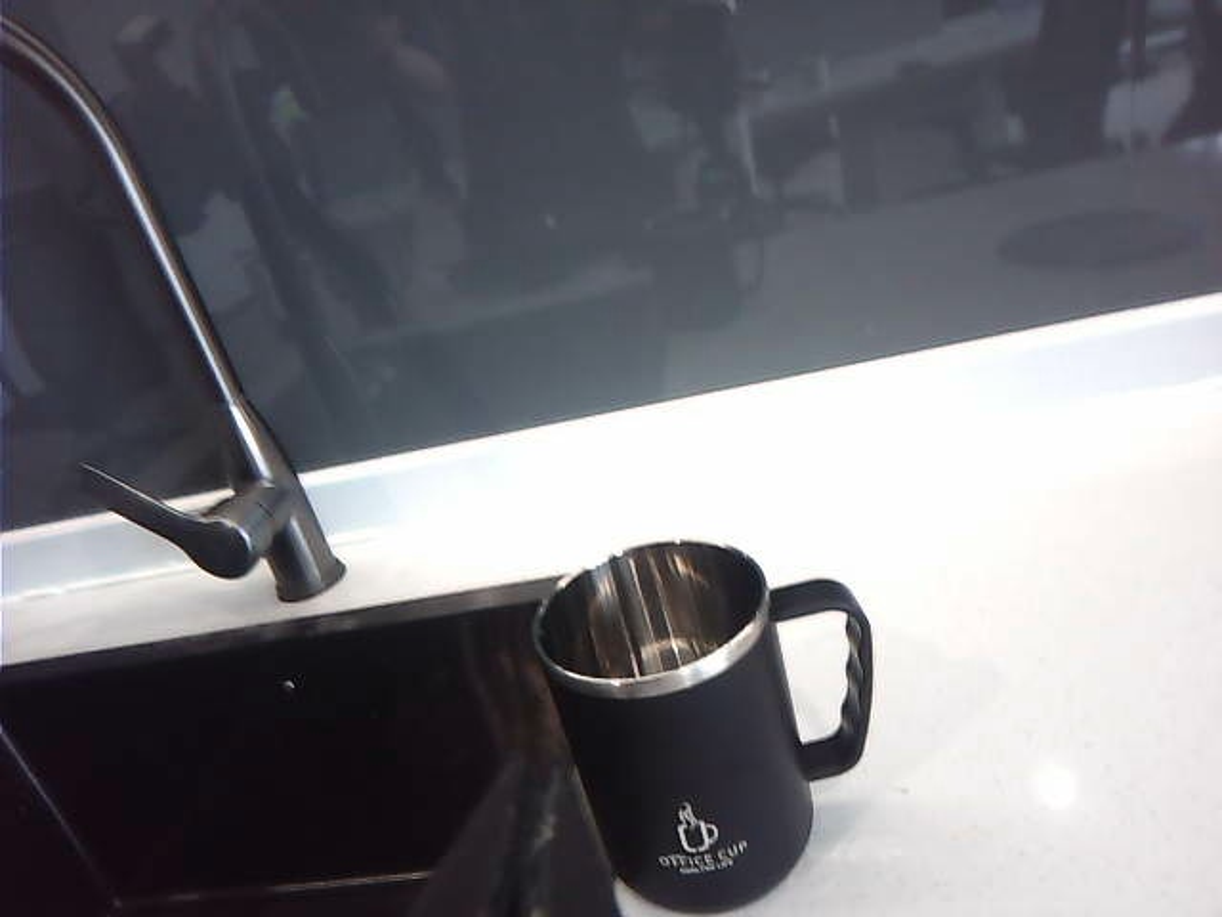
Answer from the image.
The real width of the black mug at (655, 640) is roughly 11 centimeters.
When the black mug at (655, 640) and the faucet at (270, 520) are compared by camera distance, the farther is the faucet.
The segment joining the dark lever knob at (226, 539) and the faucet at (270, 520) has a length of 4 centimeters.
